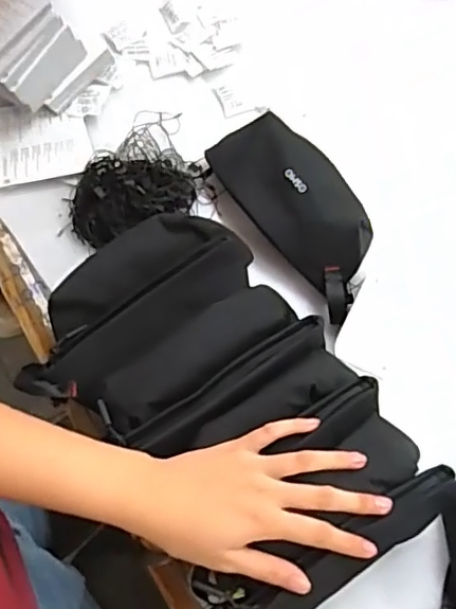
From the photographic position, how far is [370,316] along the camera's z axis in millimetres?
560

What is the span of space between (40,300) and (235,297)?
21.1cm

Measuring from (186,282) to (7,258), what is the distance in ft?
0.690

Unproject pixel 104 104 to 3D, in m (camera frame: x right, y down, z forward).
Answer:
(-0.131, -0.213, 0.658)

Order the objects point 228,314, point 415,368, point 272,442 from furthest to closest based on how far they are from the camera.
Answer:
1. point 415,368
2. point 228,314
3. point 272,442

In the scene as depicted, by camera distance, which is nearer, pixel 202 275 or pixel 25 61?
pixel 202 275

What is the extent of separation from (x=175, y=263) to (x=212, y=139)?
174 mm

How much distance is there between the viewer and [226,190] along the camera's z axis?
608mm

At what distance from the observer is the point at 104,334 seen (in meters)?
0.521

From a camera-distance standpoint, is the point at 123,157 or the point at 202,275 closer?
the point at 202,275

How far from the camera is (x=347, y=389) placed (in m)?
0.479

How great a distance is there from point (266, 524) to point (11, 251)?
14.97 inches

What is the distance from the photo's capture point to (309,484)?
440mm

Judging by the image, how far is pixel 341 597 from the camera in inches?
19.76

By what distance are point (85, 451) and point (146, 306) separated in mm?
157

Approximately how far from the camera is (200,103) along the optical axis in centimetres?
65.9

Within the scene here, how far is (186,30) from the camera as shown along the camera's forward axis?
0.684 m

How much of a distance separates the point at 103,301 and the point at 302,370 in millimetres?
183

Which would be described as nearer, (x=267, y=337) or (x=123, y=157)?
(x=267, y=337)

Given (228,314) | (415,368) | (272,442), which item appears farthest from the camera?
(415,368)

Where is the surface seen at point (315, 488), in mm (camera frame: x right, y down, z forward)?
(63, 131, 436)

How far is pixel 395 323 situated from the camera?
1.893 ft

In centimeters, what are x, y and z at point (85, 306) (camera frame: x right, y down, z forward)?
(-12.4, 0.2, 54.1)
